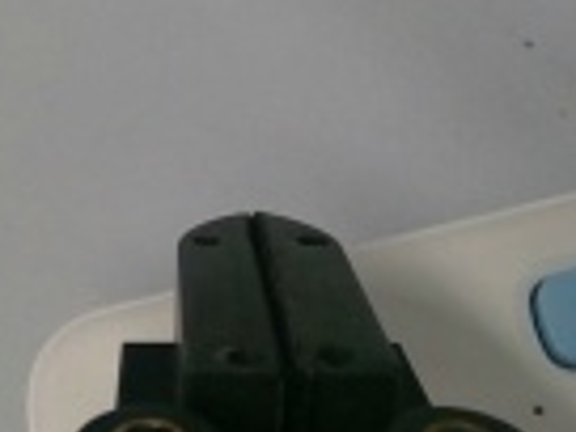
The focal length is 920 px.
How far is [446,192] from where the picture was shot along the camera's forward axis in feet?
0.491

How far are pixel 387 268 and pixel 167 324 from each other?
0.030 m

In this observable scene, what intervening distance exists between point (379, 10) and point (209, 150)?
0.038 metres

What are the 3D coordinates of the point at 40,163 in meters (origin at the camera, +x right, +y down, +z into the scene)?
(-0.045, -0.010, 0.162)

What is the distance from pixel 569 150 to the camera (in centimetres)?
14.9

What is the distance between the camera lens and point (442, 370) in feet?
0.370

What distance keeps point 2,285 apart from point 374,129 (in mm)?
69

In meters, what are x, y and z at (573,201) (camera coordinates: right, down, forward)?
(0.034, -0.002, 0.118)

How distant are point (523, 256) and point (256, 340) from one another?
4.8 cm

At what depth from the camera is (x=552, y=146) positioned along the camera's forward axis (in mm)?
150

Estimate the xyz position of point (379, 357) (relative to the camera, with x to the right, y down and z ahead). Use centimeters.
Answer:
(0.7, 1.2, 7.8)

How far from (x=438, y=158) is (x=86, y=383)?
6.8 centimetres

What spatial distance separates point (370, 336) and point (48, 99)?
0.104 m

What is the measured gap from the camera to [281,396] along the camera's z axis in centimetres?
7.6

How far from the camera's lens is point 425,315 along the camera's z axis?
0.115 m

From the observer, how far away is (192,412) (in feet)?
0.248

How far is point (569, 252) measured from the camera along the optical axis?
116mm

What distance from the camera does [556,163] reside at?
0.489 feet
